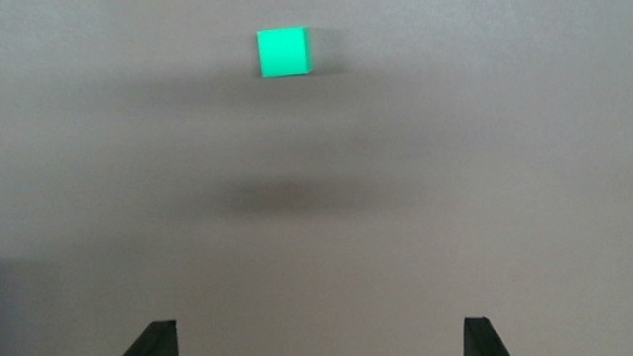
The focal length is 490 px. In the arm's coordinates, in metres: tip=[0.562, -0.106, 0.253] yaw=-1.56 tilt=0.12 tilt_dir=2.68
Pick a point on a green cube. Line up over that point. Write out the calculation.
Green cube: pixel (284, 49)
Going straight down, the gripper lands at: (354, 151)
Gap right in the image ~ -0.050 m
Gap up in the image ~ 0.088 m
Image right, in the arm's axes = (cos(yaw), sin(yaw)) = (cos(-1.56), sin(-1.56)) = (0.011, -1.000)
Image up, in the arm's axes = (-sin(yaw), cos(yaw)) = (1.000, 0.011)
Move = gap right * image right + gap up * image up = -0.050 * (0.011, -1.000) + 0.088 * (1.000, 0.011) = (0.087, 0.051) m
Target = tip + move = (0.562, -0.106) + (0.087, 0.051) = (0.649, -0.055) m
Length of the move = sqrt(0.087**2 + 0.051**2) = 0.101 m
Already lined up (within 0.02 m)? 0.101 >= 0.02, so no
